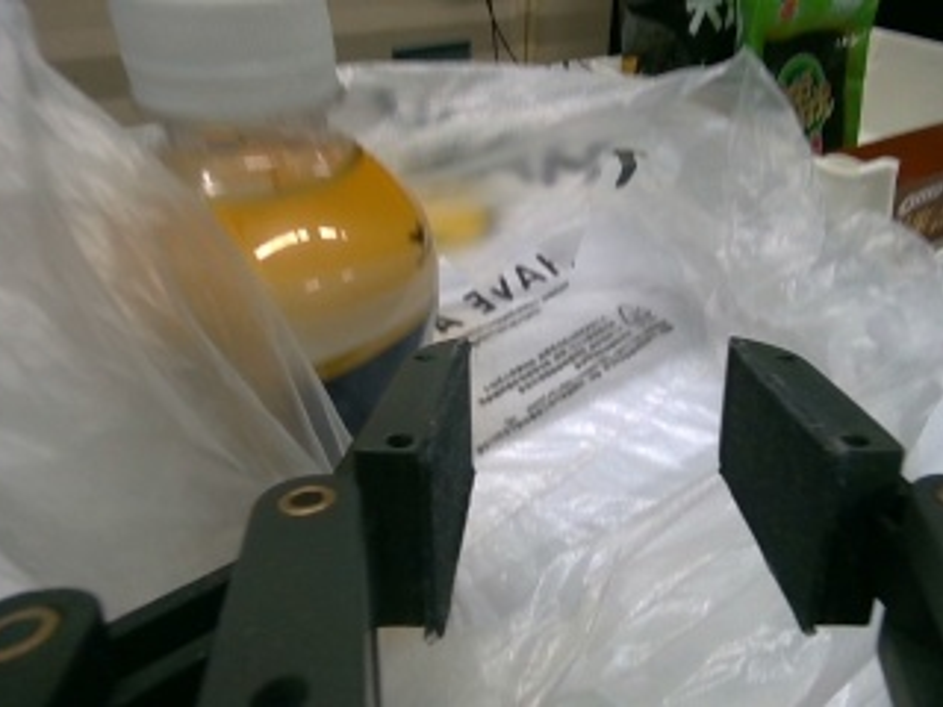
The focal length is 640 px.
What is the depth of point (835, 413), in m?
0.078
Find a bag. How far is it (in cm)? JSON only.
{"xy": [623, 552], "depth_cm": 21.0}
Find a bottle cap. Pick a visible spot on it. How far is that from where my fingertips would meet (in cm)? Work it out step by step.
Where the fingertips would meet: at (592, 389), depth ≈ 11.2 cm
Bottle cap: at (228, 60), depth ≈ 9.3 cm
Ahead = object depth − fingertip depth = 9.3 − 11.2 = -1.9 cm
Right of the fingertips ≈ -5.5 cm
Down from the fingertips ≈ -4.9 cm
Straight-line distance = √(ahead² + right² + down²) = √((-1.9)² + (-5.5)² + (-4.9)²) = 7.6 cm
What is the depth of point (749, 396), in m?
0.093
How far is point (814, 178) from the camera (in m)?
0.269
